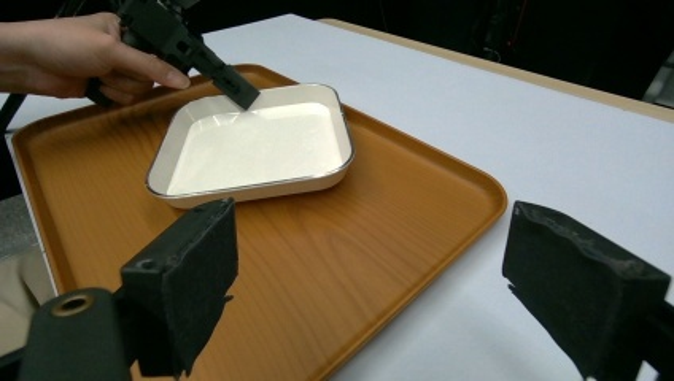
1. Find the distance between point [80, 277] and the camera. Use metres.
Its depth is about 0.211 m.
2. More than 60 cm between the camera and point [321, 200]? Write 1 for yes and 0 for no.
0
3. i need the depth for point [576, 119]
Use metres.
Its depth is about 0.350 m.
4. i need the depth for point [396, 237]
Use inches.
Close to 9.1 in.
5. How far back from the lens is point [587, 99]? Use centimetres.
Depth: 38.2 cm.
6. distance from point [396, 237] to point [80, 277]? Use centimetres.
I get 20.0 cm.
